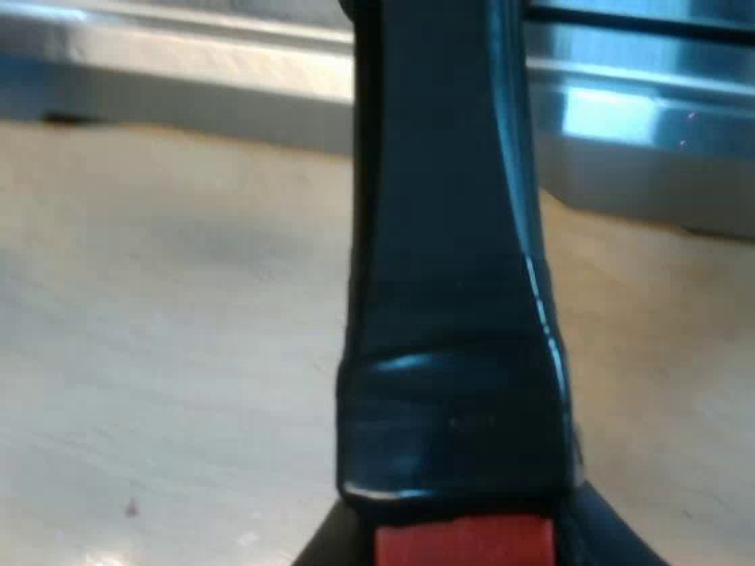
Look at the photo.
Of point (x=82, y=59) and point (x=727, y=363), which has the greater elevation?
point (x=82, y=59)
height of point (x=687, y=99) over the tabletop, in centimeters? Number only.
5.7
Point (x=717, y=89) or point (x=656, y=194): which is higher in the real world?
point (x=717, y=89)
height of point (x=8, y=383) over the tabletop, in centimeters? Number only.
0.0
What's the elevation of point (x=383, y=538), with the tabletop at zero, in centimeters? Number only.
16.3
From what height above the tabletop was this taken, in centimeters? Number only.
25.3
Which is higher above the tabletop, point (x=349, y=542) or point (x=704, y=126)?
point (x=349, y=542)
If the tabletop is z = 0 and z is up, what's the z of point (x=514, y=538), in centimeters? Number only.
16.3
